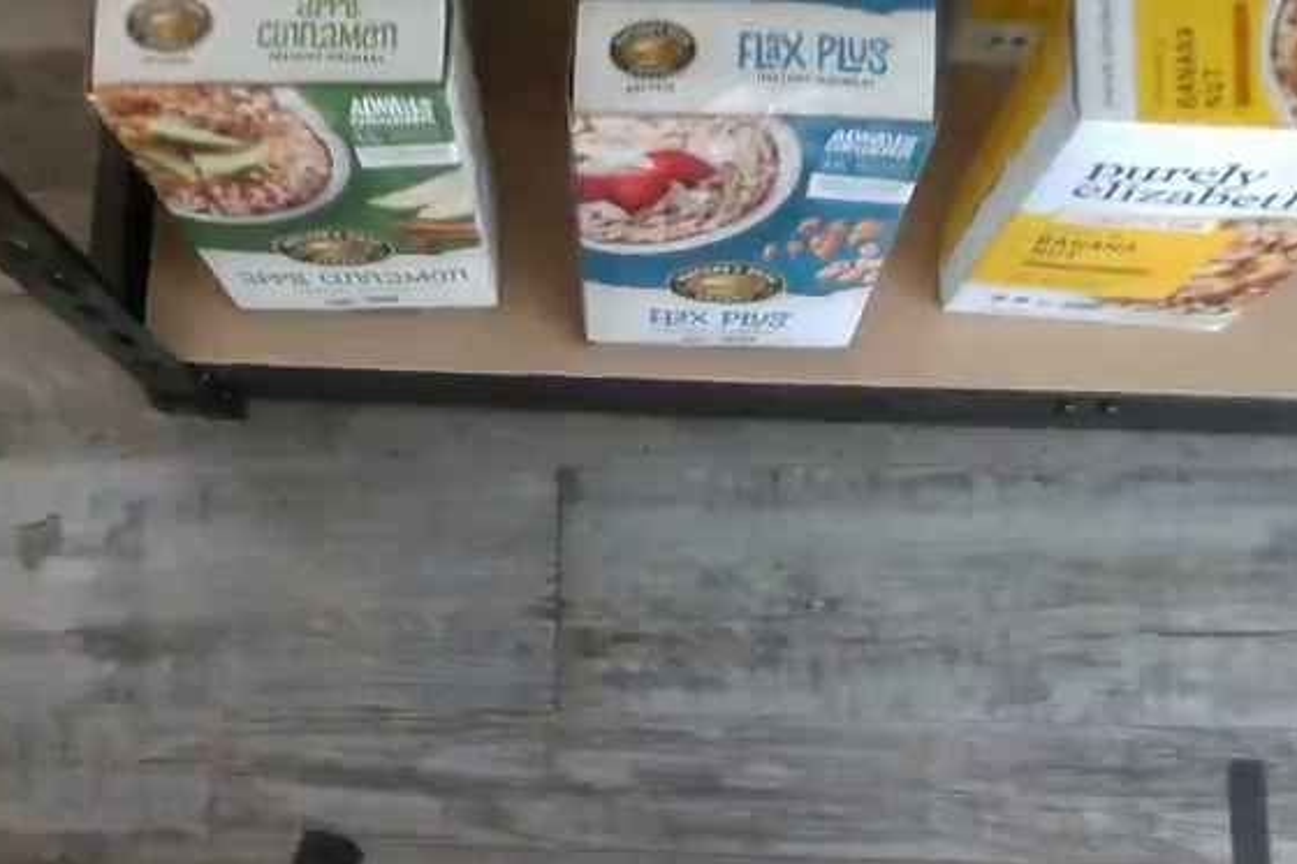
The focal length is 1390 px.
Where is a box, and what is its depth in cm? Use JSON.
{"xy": [304, 133], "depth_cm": 50.2}
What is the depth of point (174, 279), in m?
0.684
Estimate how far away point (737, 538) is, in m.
0.735
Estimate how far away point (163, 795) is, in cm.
73.1
